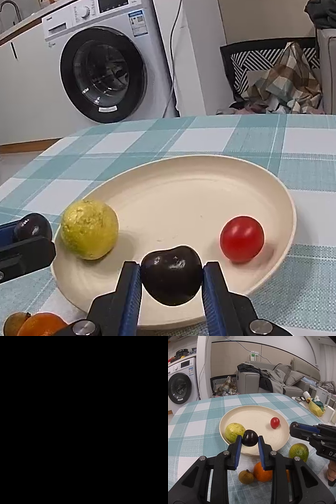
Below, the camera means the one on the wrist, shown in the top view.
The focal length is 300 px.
[request] will need to grip the red cherry tomato at pixel column 242, row 239, how wide is it
[reply] about 3.2 centimeters
[request] will need to grip the yellow-green guava at pixel column 90, row 229, how wide is it
[reply] about 4.9 centimeters
[request] Give me the depth of the yellow-green guava at pixel column 90, row 229.
[reply] about 21.6 centimeters
